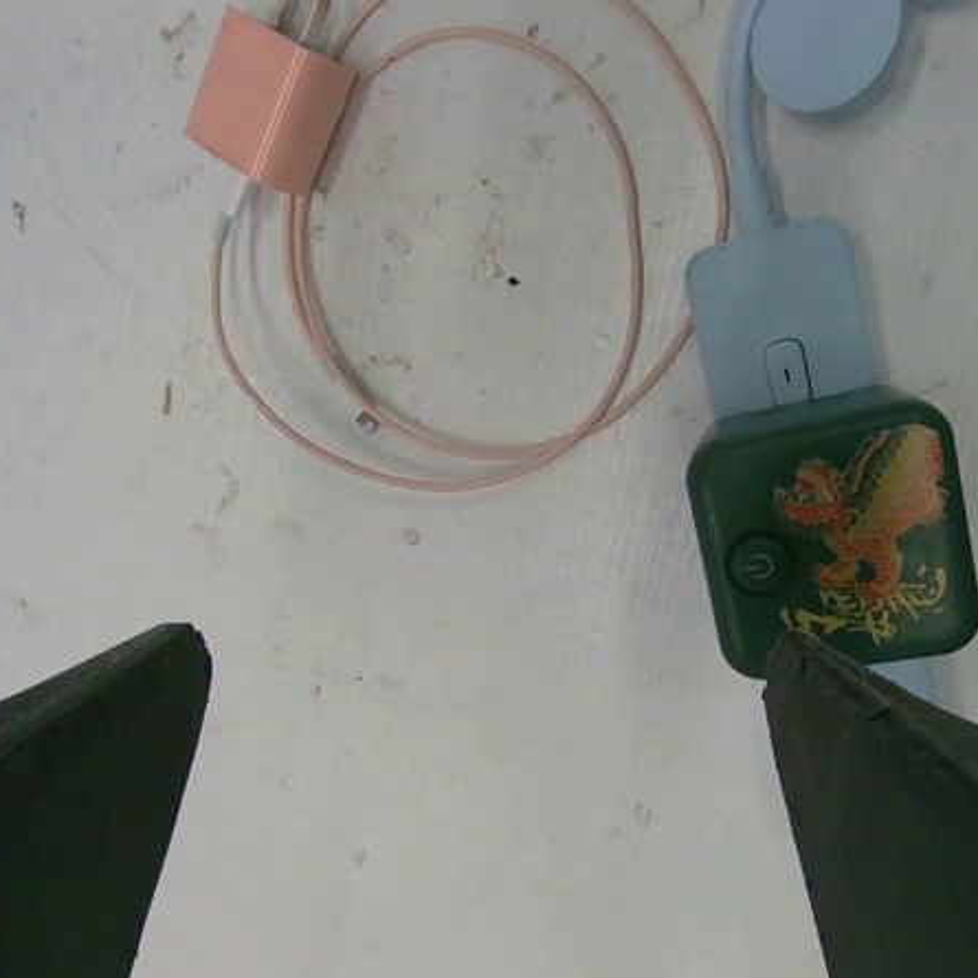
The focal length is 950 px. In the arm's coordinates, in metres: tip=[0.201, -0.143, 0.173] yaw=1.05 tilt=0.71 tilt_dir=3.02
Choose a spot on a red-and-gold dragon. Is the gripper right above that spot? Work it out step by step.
Red-and-gold dragon: at (860, 506)
Spot straight below the gripper: (675, 475)
Gap right in the picture ≈ 0.054 m
Gap up in the picture ≈ 0.010 m, ignoring height (the point only appears below the landing spot because of the viewpoint)
Picture right, in the arm's axes = (cos(yaw), sin(yaw)) = (cos(1.05), sin(1.05)) = (0.498, 0.867)
Picture up, in the arm's axes = (-sin(yaw), cos(yaw)) = (-0.867, 0.498)
Move = gap right × picture right + gap up × picture up = 0.054 × (0.498, 0.867) + 0.010 × (-0.867, 0.498) = (0.018, 0.052) m
Target = tip + move = (0.201, -0.143) + (0.018, 0.052) = (0.219, -0.091) m
Length of the move = √(0.018² + 0.052²) = 0.055 m
Lined up (within 0.02 m)? 0.055 ≥ 0.02, so no
